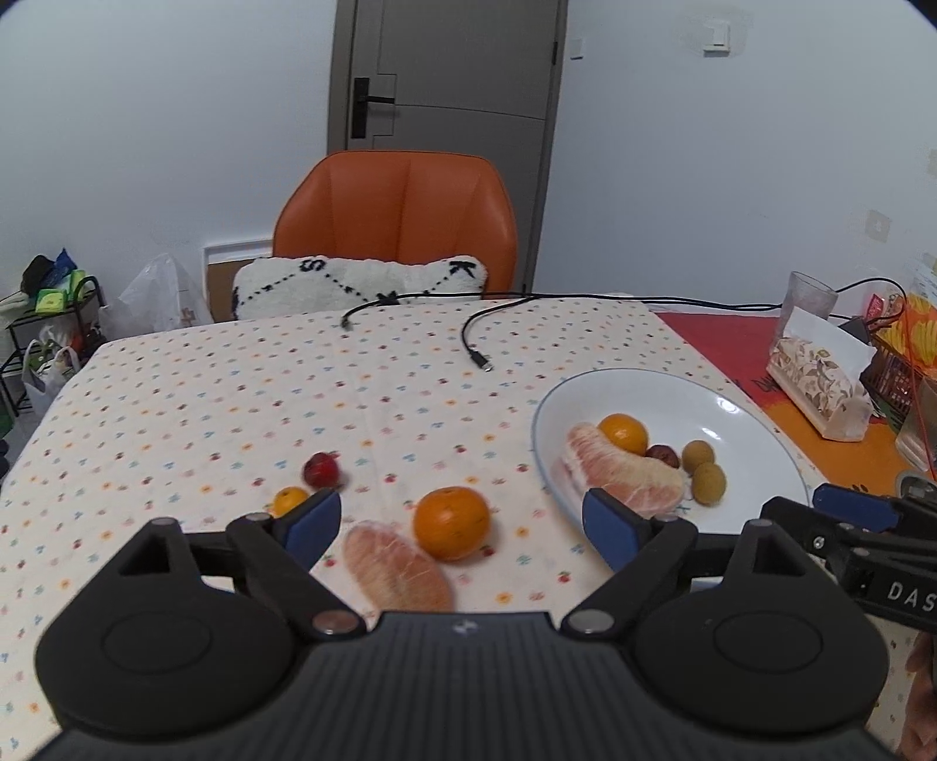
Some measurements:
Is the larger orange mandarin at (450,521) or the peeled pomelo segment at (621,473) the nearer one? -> larger orange mandarin
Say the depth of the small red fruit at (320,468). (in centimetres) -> 25.0
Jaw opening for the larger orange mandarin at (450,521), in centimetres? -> 4.1
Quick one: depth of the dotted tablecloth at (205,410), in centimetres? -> 31.2
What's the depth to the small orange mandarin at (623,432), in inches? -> 10.7
